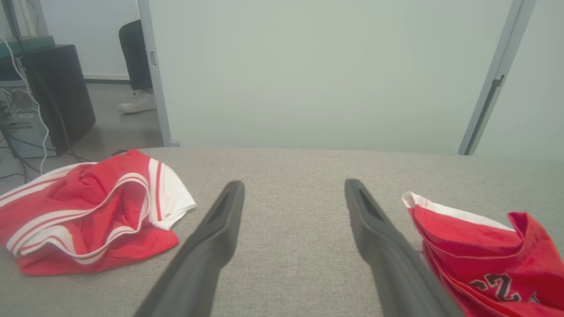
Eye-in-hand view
Which one is farther, camera-wise: the spot at 490,40 or the spot at 527,125? The spot at 527,125.
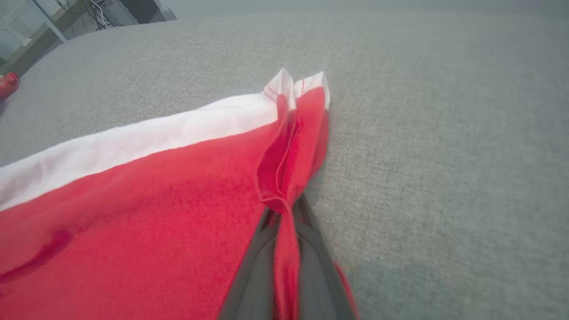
Which one is farther, camera-wise: the spot at 379,15 or the spot at 380,155? The spot at 379,15.
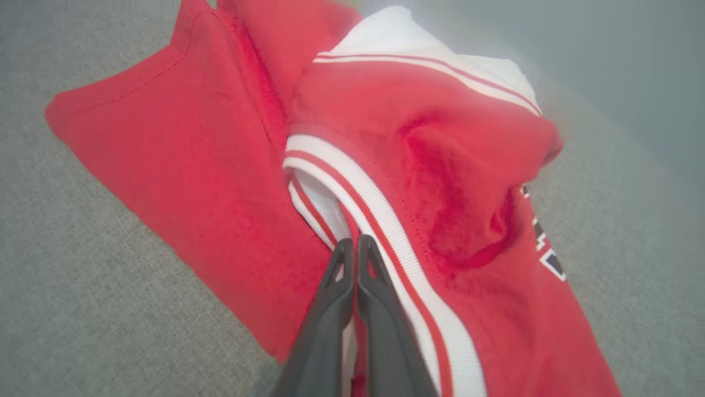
Which one is farther, camera-wise: the spot at 54,15 or the spot at 495,161? The spot at 54,15.
